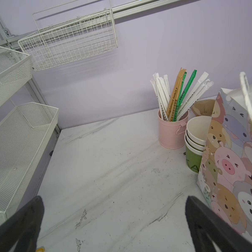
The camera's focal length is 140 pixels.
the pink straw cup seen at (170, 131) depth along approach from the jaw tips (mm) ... 325
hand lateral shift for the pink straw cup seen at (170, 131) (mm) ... right 178
